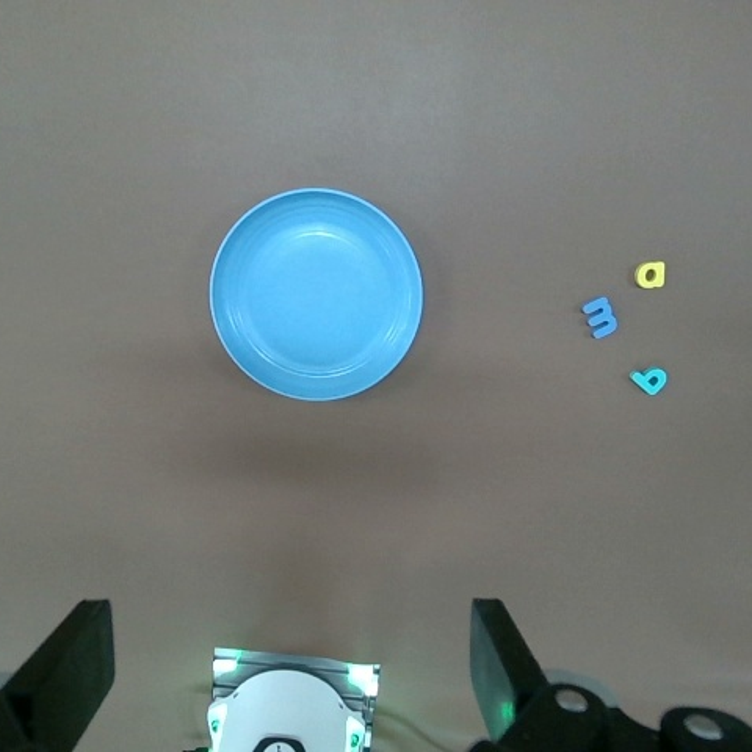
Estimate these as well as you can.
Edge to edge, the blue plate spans 19.8 centimeters.
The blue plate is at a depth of 58.1 centimeters.
